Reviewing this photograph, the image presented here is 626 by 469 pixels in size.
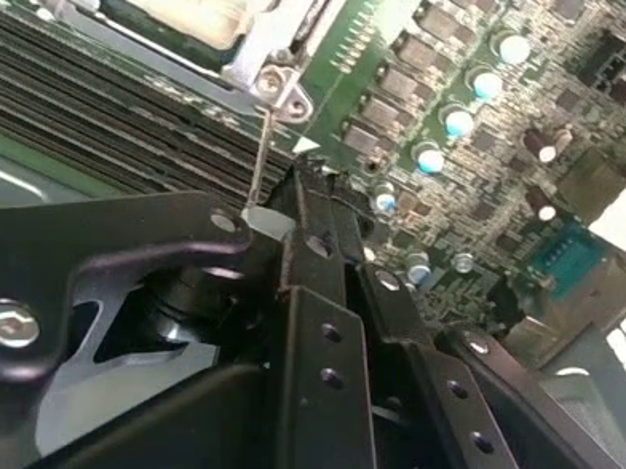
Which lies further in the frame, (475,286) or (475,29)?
(475,286)

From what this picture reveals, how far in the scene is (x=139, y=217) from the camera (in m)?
0.10

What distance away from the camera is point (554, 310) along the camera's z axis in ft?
0.75

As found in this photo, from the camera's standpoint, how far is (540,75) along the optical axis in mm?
200

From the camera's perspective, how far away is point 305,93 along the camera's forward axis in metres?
0.20

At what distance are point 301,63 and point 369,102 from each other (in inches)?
0.95

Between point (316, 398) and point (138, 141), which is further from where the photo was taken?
point (138, 141)

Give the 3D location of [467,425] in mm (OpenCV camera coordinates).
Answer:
(21, 26, 87)

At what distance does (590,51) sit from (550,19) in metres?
0.02

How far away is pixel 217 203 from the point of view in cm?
11.4

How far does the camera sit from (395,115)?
198 mm

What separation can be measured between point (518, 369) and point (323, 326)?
43 mm

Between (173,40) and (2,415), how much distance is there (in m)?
0.14

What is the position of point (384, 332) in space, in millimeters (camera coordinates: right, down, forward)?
(12, 17, 108)

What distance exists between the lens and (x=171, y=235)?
99mm

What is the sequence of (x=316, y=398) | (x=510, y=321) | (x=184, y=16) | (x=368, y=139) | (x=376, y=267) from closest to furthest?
(x=316, y=398) < (x=376, y=267) < (x=184, y=16) < (x=368, y=139) < (x=510, y=321)

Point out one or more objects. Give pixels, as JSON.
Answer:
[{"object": "thin wire lever", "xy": [261, 160]}]

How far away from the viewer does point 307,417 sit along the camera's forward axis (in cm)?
7.3
